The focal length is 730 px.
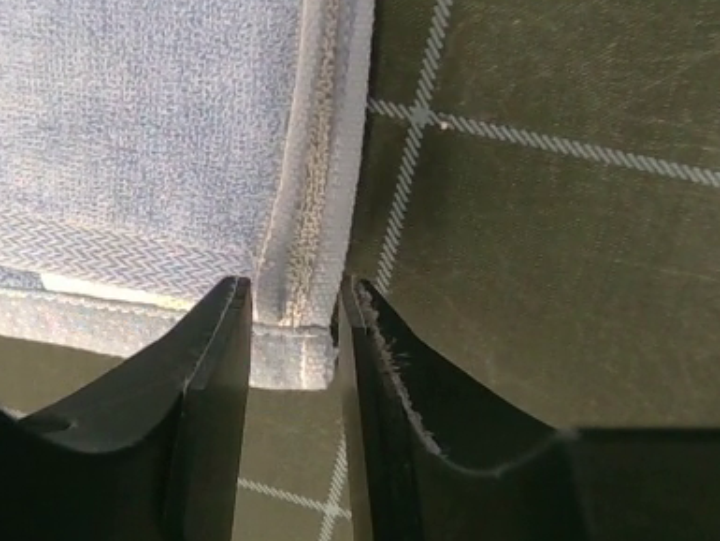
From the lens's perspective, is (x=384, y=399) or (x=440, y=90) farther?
(x=440, y=90)

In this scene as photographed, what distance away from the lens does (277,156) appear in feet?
0.496

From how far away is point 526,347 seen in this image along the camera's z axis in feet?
0.544

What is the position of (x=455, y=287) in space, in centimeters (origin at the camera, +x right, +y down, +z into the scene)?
(2.1, 0.3, 16.2)

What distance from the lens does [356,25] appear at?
0.137 meters

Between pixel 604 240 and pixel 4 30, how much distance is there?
0.134 metres

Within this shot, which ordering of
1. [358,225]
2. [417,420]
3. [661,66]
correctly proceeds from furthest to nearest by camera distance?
1. [358,225]
2. [661,66]
3. [417,420]

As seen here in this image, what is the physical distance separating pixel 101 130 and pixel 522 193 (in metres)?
0.091

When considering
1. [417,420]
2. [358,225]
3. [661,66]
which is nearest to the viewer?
[417,420]

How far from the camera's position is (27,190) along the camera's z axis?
0.165 metres

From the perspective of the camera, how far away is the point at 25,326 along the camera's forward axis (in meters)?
0.181

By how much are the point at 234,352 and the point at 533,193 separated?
0.071 meters

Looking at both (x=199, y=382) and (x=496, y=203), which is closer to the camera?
(x=199, y=382)

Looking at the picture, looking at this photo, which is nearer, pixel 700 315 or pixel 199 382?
pixel 199 382

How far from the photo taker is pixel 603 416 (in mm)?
170

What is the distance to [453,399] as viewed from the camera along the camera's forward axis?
8.9cm

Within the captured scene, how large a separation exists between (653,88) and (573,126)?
15 millimetres

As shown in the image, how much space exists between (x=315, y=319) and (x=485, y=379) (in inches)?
1.62

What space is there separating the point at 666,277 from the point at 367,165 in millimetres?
65

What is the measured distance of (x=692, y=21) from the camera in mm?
131

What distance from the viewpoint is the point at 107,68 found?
150mm

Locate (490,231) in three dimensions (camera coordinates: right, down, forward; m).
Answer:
(0.027, -0.008, 0.155)

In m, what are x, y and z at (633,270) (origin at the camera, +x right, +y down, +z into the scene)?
(0.055, 0.000, 0.153)
